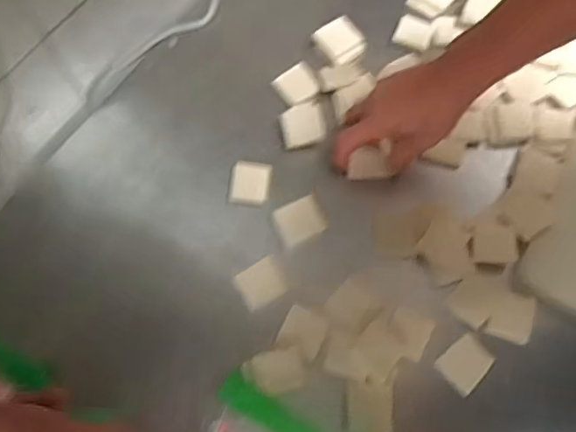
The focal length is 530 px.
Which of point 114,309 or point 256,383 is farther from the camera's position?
point 114,309

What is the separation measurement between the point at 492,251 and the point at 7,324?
19.34 inches

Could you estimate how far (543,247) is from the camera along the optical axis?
0.538m

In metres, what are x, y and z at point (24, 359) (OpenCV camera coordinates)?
(-0.252, 0.137, 0.524)

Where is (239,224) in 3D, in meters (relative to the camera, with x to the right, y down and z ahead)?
(-0.053, 0.009, 0.592)

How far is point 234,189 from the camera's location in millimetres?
592

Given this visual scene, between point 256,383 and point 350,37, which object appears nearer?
point 256,383

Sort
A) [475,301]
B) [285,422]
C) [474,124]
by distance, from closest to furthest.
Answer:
[285,422]
[475,301]
[474,124]

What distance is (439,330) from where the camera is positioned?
52.4cm

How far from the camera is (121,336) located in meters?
0.559

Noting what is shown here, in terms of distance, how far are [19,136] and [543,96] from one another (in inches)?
23.53

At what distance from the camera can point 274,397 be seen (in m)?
0.499

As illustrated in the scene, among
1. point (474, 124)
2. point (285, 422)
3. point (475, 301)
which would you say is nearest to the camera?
point (285, 422)

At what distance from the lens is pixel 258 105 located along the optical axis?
24.65 inches

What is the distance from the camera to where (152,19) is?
0.641m

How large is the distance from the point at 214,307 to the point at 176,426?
12.4cm

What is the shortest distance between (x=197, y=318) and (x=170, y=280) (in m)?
0.052

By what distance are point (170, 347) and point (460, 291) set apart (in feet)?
0.997

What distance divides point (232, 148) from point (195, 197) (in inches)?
2.74

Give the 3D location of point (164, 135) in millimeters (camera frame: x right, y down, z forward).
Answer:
(-140, -91, 617)

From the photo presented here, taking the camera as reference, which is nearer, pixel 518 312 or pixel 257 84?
pixel 518 312

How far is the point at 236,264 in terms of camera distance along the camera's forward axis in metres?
0.587

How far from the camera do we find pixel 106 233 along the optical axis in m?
0.589
